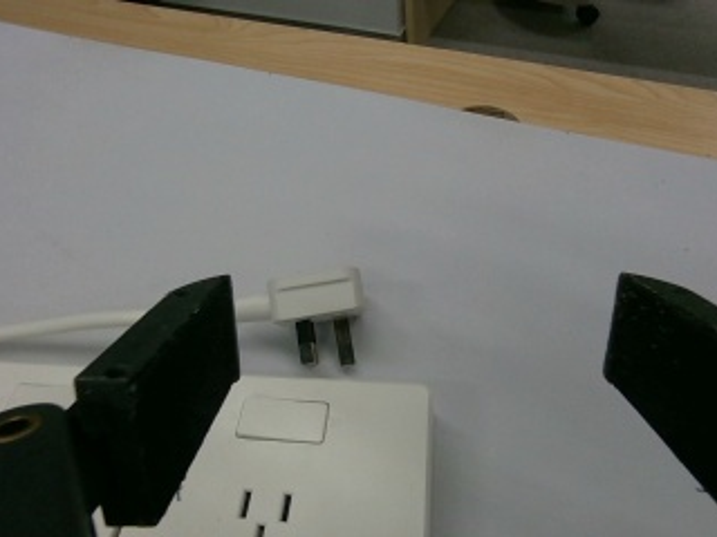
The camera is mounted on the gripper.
Question: distance camera point (675, 493)
Answer: 15.6 cm

Question: Compute the depth of point (691, 173) in camera coordinates.
Answer: 24.1 cm

Question: Which of point (160, 361) and point (706, 289) is at the greater distance from the camera?
Answer: Point (706, 289)

Question: Along the viewing direction, how far away is point (256, 332)?
Answer: 21.5 cm

